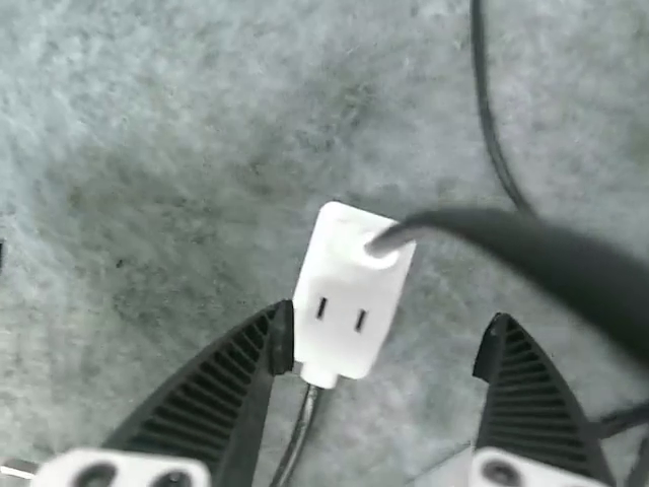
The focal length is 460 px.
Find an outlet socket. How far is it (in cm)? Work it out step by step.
Location: (350, 289)
Edge pixels: (317, 386), (372, 213)
Apparent span = sqrt((372 - 317)**2 + (386 - 213)**2) = 182 px
Actual span ~ 5.7 cm
Distance from the camera = focal length * actual span / apparent span = 460 * 5.7 / 182 = 14.4 cm
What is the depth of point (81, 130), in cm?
16.1
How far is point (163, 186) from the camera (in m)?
0.159
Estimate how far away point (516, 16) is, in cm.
14.4
